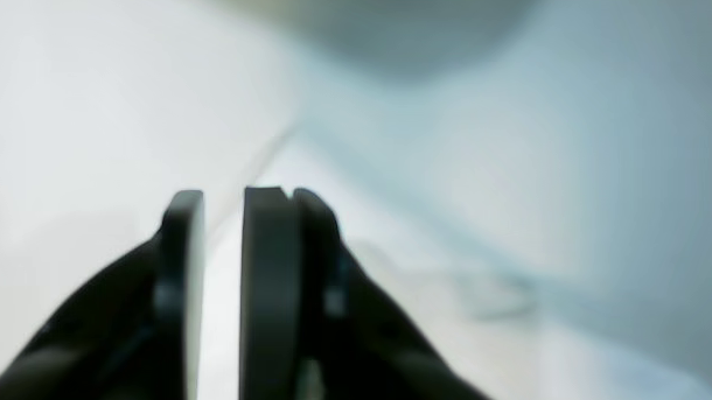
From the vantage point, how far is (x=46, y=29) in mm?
204

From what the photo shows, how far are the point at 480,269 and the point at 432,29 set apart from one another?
0.082 meters

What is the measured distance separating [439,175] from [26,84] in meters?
0.142

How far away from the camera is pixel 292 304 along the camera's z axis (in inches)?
3.54

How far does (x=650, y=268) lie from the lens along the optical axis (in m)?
0.229

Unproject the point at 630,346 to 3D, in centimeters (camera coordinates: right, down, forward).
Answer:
(9.1, 5.0, 22.7)

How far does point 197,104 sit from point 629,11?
0.474 feet

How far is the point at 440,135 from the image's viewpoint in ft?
0.732

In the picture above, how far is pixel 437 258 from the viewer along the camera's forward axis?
0.222m

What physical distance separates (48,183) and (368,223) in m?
0.109

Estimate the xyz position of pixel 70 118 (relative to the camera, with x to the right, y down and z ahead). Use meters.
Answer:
(-0.096, -0.028, 0.204)

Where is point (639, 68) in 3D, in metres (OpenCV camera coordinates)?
(0.090, -0.042, 0.230)

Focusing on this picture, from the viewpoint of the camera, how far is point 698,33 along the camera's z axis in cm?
23.3

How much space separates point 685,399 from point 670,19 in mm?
126

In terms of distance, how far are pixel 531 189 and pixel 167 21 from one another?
0.134 m

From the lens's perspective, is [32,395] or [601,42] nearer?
[32,395]

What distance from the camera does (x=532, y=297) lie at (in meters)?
0.225

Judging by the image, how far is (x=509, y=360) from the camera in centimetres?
22.2

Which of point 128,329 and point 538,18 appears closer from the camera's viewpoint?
point 128,329

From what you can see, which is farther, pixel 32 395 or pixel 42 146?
pixel 42 146

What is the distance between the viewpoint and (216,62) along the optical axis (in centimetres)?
21.4
